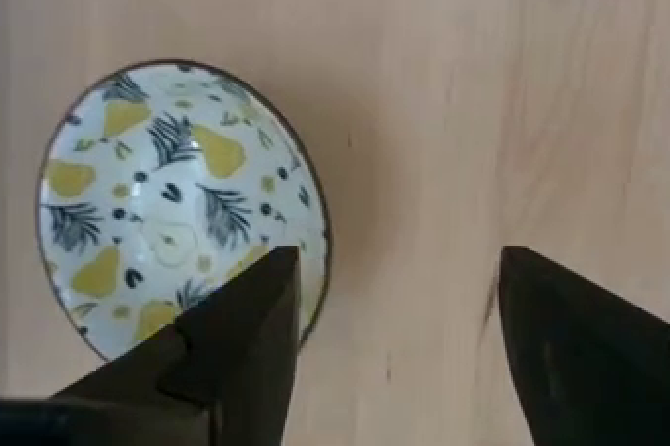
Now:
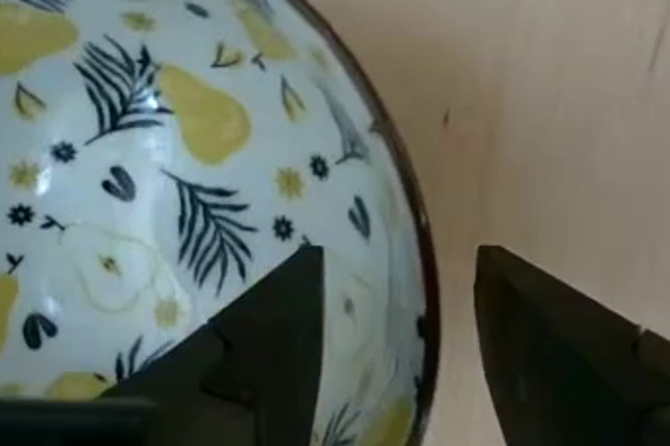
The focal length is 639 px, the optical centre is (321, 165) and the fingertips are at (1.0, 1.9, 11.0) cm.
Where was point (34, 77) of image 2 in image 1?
[126, 137]
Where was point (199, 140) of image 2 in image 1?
[216, 164]
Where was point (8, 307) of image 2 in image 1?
[116, 265]
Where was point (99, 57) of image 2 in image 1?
[161, 124]
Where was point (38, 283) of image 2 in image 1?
[130, 252]
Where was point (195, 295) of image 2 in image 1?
[220, 252]
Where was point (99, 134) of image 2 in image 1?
[160, 165]
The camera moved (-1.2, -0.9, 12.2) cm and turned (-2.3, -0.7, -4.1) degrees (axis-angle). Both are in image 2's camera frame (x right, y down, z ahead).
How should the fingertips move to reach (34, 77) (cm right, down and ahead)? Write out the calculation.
In image 1: (126, 137)
Lens distortion: small
Corrected for the turn = (126, 137) rotated by (2.3, 0.7, 4.1) degrees = (137, 98)
Disparity in x = 137 - 34 = 103 px
Pixels from centre = 137 - 321 = -184 px
Depth = (focal length * move right - pixels from centre * move ahead) / disparity = (639 * (-1.2) - (-184) * 12.2) / 103 = (-766.8 - (-2244.8)) / 103 = 1478 / 103 = 14.3 cm
Right of the camera = (x - centre x) * depth / focal length = (34 - 321) * 14.3 / 639 = -6.4 cm
Down from the camera = (y - centre y) * depth / focal length = (77 - 165) * 14.3 / 639 = -2.0 cm
From the fingertips = (right, down, depth) - fingertips = (-6.4, -2.0, 14.3) - (1.0, 1.9, 11.0) = (-7.4, -3.9, 3.3) cm
Is that point where the fingertips would close? no
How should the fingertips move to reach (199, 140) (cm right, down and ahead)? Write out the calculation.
In image 1: (216, 164)
Lens distortion: small
Corrected for the turn = (216, 164) rotated by (2.3, 0.7, 4.1) degrees = (225, 131)
Disparity in x = 225 - 199 = 26 px
Pixels from centre = 225 - 321 = -96 px
Depth = (focal length * move right - pixels from centre * move ahead) / disparity = (639 * (-1.2) - (-96) * 12.2) / 26 = (-766.8 - (-1171.2)) / 26 = 404.4 / 26 = 15.6 cm
Right of the camera = (x - centre x) * depth / focal length = (199 - 321) * 15.6 / 639 = -3.0 cm
Down from the camera = (y - centre y) * depth / focal length = (140 - 165) * 15.6 / 639 = -0.6 cm
From the fingertips = (right, down, depth) - fingertips = (-3.0, -0.6, 15.6) - (1.0, 1.9, 11.0) = (-4.0, -2.5, 4.6) cm
Is that point where the fingertips would close? no
